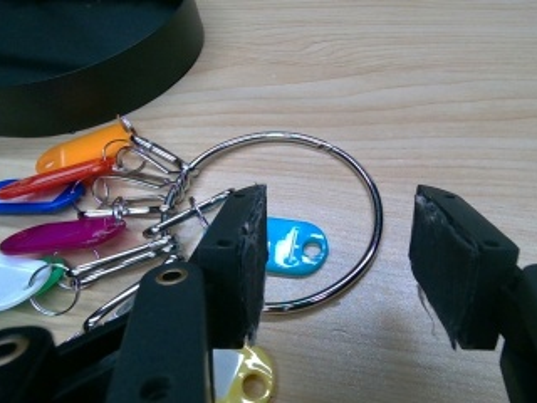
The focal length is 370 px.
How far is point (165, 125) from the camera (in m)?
0.186
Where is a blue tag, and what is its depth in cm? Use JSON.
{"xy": [294, 245], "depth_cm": 13.4}
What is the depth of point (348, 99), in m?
0.189
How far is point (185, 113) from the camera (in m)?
0.190
